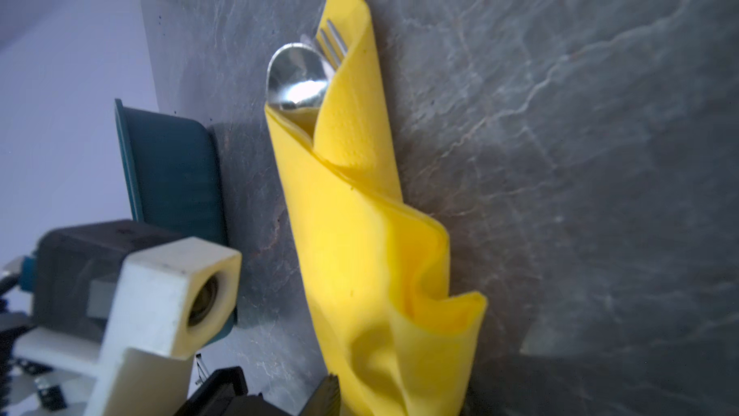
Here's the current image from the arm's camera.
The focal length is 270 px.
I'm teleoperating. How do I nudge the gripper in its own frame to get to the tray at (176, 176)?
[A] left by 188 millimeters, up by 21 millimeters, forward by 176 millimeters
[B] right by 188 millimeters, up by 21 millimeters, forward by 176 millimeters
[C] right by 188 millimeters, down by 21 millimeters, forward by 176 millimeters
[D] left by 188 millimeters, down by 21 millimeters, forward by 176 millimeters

[A] left by 188 millimeters, up by 21 millimeters, forward by 176 millimeters

